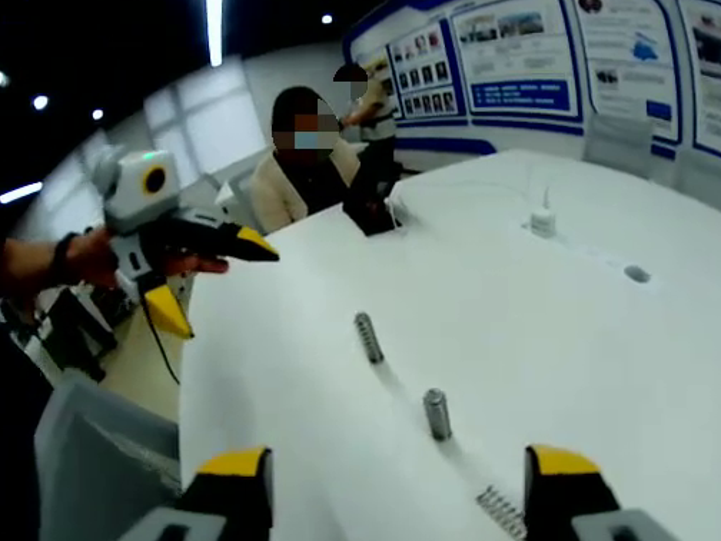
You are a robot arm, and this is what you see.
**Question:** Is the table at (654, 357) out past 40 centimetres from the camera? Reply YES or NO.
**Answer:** NO

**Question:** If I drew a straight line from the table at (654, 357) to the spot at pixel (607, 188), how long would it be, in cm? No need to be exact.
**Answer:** 56

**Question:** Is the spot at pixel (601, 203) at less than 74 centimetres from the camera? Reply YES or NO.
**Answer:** YES

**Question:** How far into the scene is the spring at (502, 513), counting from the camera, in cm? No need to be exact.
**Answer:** 13

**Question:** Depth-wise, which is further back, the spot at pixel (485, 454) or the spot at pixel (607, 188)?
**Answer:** spot at pixel (607, 188)

